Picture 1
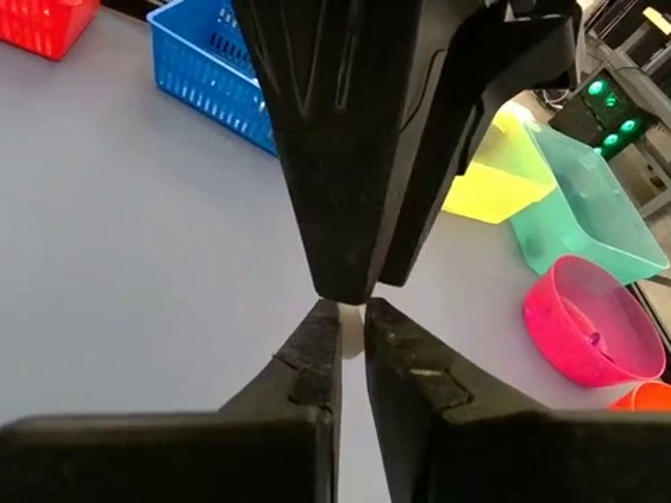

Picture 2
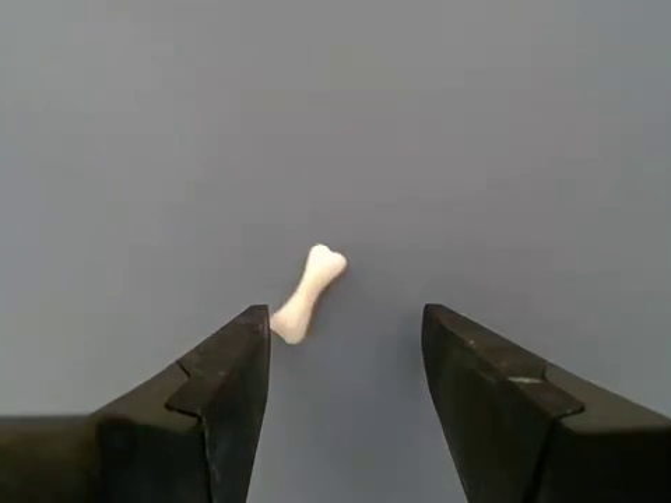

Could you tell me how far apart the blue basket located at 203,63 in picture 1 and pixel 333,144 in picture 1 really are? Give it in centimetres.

The distance is about 29.7 centimeters.

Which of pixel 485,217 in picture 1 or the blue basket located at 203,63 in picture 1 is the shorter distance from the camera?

Going with the blue basket located at 203,63 in picture 1.

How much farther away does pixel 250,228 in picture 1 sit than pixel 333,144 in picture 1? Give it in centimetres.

I'd say 23.9 centimeters.

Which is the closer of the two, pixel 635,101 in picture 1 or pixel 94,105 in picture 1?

Pixel 94,105 in picture 1 is the nearer one.

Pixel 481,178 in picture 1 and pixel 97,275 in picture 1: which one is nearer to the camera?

Pixel 97,275 in picture 1 is closer.

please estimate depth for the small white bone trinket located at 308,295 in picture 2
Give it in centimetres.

It's roughly 11.7 centimeters from the lens.

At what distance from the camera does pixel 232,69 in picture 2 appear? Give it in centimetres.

I'd say 12.7 centimeters.

